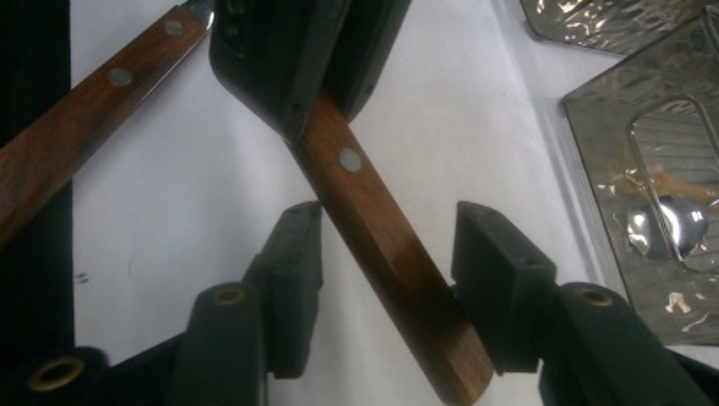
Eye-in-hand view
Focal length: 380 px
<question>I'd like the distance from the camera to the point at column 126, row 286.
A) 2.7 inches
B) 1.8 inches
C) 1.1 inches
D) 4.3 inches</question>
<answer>D</answer>
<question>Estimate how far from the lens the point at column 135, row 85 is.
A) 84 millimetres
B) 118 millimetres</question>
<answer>B</answer>
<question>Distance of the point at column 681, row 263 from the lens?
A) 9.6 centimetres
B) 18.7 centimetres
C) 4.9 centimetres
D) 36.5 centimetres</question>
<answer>B</answer>
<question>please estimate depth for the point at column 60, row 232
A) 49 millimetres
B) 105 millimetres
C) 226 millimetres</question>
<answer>B</answer>
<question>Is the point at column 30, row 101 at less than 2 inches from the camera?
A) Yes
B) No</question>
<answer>B</answer>
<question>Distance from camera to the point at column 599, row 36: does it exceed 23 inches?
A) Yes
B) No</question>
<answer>B</answer>
